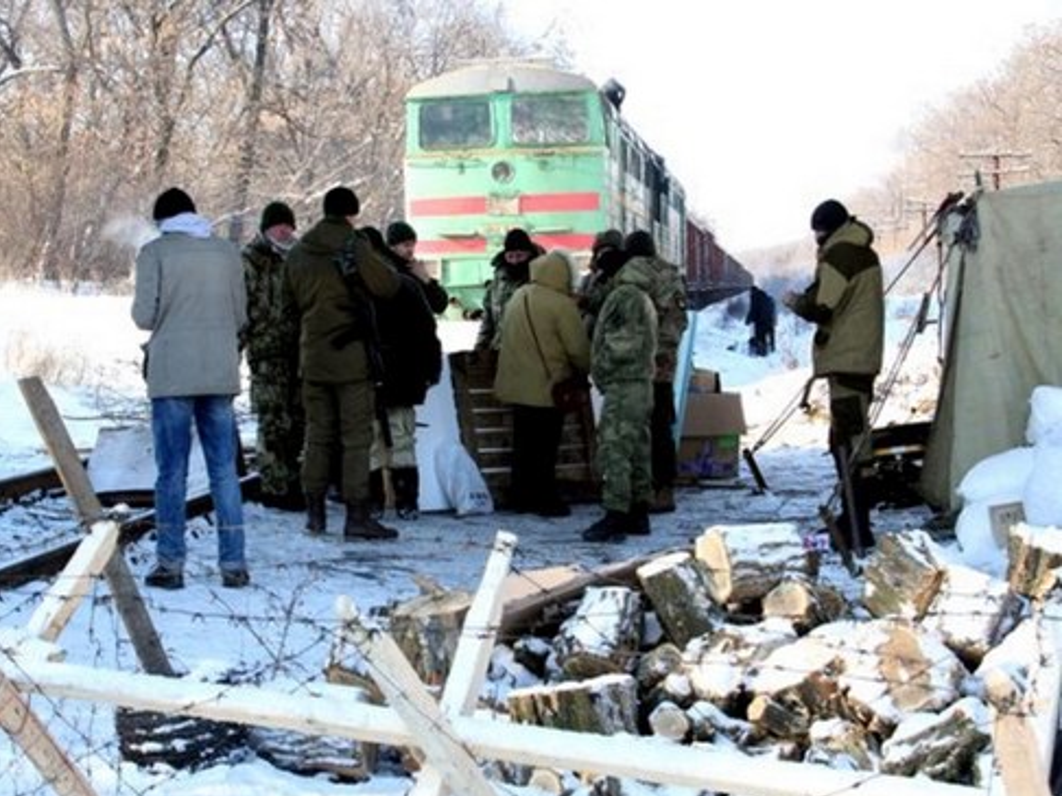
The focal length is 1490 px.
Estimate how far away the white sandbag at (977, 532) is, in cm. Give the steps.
Edge pixels: (970, 503), (994, 571)
Real size ≈ 35.5 cm
Size in pixels = √((994 - 970)² + (571 - 503)²) = 72 px
Depth = focal length · real size / size in pixels = 1490 · 35.5 / 72 = 734.7 cm
